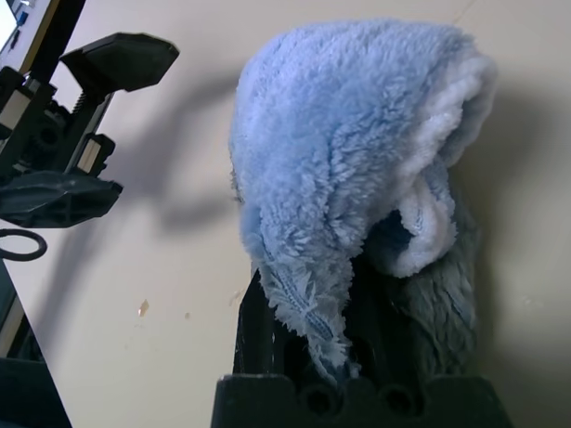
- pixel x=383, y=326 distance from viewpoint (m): 0.084
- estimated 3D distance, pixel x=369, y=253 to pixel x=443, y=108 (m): 0.040
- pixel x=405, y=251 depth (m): 0.095
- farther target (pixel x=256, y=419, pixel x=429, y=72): pixel x=429, y=72
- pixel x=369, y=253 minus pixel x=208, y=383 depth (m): -0.074
